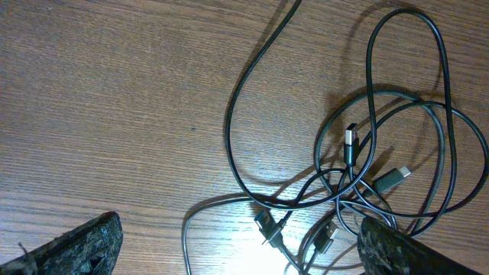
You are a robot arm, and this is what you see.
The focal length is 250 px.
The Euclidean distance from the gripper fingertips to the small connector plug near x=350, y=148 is 134 mm.
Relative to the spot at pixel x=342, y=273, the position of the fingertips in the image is higher.
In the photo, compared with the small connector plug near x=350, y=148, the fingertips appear lower.
